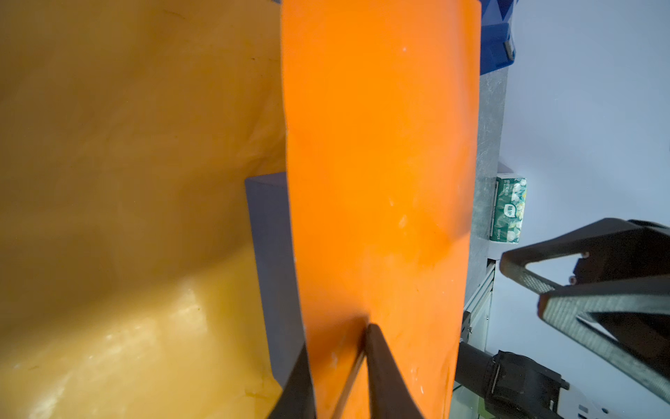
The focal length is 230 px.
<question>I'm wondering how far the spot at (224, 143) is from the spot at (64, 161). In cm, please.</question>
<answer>5.4</answer>
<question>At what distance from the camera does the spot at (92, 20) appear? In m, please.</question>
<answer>0.082</answer>
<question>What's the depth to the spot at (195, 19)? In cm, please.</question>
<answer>10.1</answer>
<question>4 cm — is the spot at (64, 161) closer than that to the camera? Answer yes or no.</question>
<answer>No.</answer>
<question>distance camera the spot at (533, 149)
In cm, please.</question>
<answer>53.0</answer>
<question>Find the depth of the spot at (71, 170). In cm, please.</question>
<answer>8.3</answer>
